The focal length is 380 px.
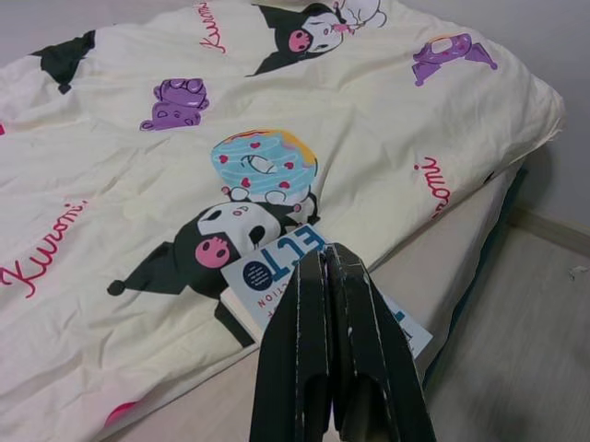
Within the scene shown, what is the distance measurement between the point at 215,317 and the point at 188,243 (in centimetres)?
8.9

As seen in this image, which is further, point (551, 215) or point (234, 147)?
point (551, 215)

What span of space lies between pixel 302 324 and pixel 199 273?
35.8 centimetres

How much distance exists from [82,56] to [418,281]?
61.2 cm

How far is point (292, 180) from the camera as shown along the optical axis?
47.3cm

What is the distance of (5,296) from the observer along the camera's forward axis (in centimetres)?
41.1

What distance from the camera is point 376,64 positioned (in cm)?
57.2

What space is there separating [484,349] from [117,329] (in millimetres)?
720

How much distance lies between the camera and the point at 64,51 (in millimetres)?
603

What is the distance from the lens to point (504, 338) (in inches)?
31.55

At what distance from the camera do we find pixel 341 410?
7.2 centimetres

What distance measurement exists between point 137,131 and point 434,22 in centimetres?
49.5

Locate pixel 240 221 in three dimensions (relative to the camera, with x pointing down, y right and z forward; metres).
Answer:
(-0.002, -0.072, 0.442)

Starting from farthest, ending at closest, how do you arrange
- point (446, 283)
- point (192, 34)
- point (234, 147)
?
point (192, 34) → point (234, 147) → point (446, 283)

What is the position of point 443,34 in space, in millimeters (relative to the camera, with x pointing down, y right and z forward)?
(-293, 220, 585)

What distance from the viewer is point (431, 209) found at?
0.46 meters

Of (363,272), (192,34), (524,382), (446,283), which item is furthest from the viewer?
(524,382)

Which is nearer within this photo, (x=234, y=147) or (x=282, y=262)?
(x=282, y=262)

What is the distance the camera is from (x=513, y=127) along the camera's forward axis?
1.693 ft

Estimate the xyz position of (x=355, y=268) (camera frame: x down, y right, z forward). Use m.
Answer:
(0.011, 0.013, 0.089)

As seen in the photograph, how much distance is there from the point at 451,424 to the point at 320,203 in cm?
57.0

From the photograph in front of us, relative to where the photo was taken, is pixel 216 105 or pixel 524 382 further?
pixel 524 382

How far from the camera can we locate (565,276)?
0.84 m
